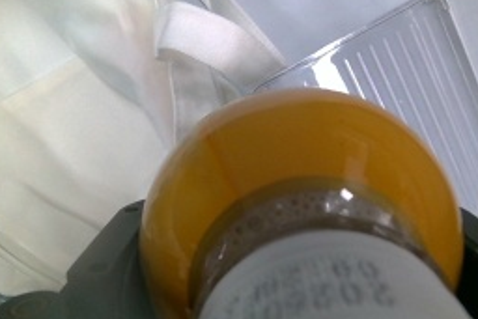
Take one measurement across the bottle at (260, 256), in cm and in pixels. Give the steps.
Physical size ≈ 6.4 cm
Endpoints: (142, 257), (460, 255)
Size in the image = √((460 - 142)² + (257 - 255)²) = 318 px
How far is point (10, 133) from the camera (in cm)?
30.4
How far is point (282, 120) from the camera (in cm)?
7.5
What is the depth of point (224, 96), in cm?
26.5
